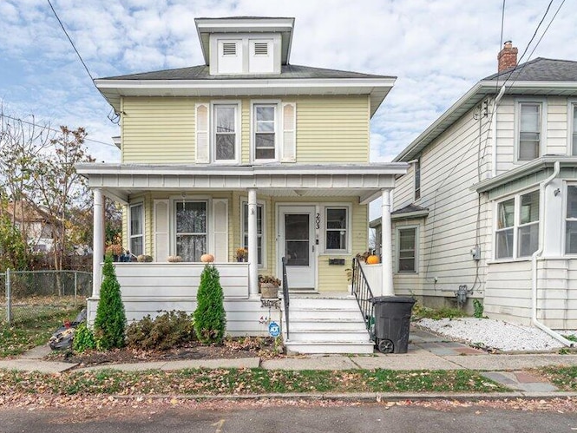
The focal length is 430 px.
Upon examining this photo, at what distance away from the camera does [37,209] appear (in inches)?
700

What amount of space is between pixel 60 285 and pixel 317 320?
36.3 ft

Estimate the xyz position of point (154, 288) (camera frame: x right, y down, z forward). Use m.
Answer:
(-2.92, 1.57, 9.15)

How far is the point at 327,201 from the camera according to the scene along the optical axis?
11.7 meters

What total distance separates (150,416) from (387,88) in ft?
31.1

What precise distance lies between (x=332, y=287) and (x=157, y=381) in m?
6.18

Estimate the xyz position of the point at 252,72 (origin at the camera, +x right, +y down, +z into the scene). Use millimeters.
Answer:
(-1014, -4018, 11919)

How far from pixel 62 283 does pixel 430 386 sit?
545 inches

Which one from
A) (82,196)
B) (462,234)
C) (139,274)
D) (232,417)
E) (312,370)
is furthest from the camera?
(82,196)

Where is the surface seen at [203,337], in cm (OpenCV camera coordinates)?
(-170, 240, 848)

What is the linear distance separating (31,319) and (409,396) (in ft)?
31.1

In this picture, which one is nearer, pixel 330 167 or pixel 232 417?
pixel 232 417

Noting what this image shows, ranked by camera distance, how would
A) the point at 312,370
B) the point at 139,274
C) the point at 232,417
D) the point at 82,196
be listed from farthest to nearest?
1. the point at 82,196
2. the point at 139,274
3. the point at 312,370
4. the point at 232,417

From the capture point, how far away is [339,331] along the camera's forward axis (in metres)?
8.75

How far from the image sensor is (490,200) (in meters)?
12.4

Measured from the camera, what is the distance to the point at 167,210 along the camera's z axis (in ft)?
36.1

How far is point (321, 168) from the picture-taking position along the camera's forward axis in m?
9.47

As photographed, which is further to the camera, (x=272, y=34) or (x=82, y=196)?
(x=82, y=196)

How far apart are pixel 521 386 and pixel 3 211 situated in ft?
60.5

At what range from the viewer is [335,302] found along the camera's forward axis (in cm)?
963

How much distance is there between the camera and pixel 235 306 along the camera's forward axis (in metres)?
9.23

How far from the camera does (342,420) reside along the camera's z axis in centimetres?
531

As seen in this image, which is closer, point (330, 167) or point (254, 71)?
point (330, 167)
